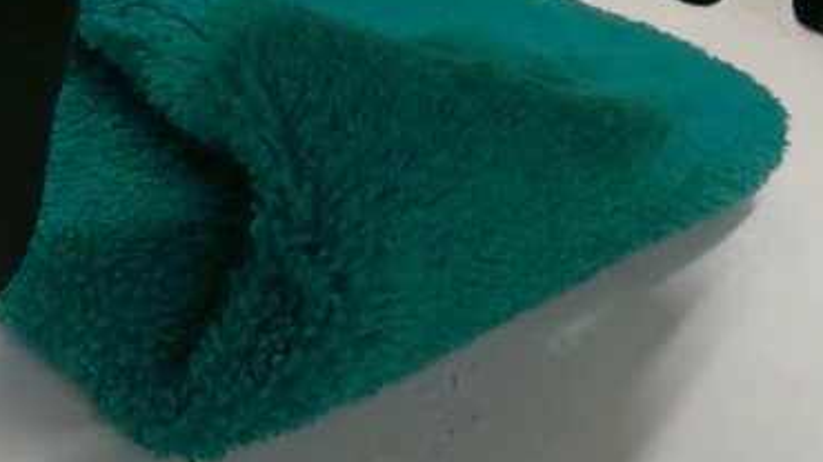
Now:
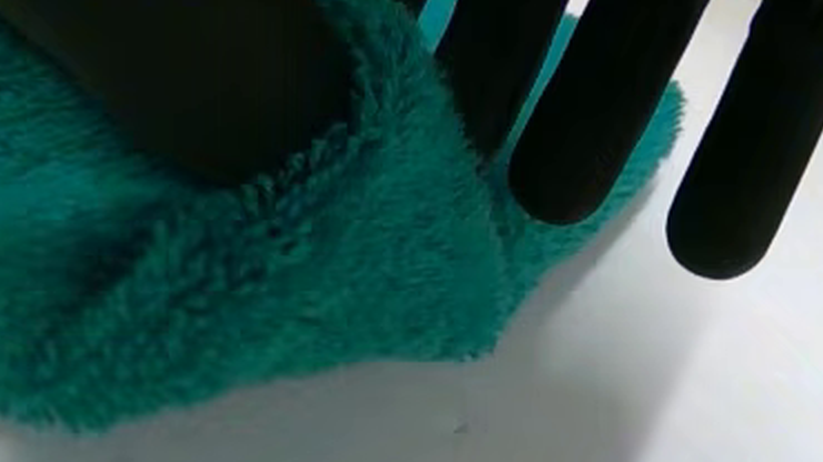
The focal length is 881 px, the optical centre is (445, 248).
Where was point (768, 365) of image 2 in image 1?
out of view
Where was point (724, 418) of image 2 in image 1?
out of view
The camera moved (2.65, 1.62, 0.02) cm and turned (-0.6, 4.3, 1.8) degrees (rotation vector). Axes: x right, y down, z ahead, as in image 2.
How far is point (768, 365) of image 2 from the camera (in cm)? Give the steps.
Same point in image 1: out of view, so can't triangulate
Depth ≈ 21.3 cm
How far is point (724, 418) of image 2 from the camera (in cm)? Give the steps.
Same point in image 1: out of view, so can't triangulate
Depth ≈ 18.9 cm
